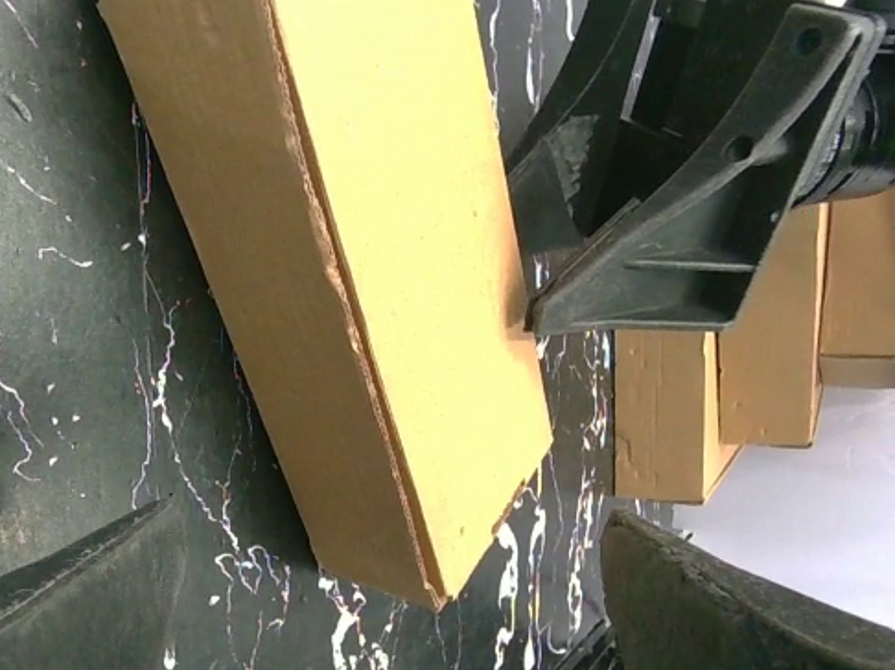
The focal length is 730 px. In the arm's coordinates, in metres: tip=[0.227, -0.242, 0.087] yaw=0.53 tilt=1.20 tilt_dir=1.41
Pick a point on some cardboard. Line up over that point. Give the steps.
Cardboard: at (334, 173)
Going straight down, the gripper lands at: (152, 493)
Gap right in the picture ~ 0.008 m
Gap up in the picture ~ 0.074 m
Picture right, in the arm's axes = (cos(yaw), sin(yaw)) = (cos(0.53), sin(0.53)) = (0.863, 0.506)
Picture up, in the arm's axes = (-sin(yaw), cos(yaw)) = (-0.506, 0.863)
Move = gap right * picture right + gap up * picture up = 0.008 * (0.863, 0.506) + 0.074 * (-0.506, 0.863) = (-0.031, 0.068) m
Goal = tip + move = (0.227, -0.242) + (-0.031, 0.068) = (0.196, -0.174) m
Distance to move = sqrt((-0.031)**2 + 0.068**2) = 0.075 m
Lined up before moving (within 0.02 m)? 0.075 >= 0.02, so no
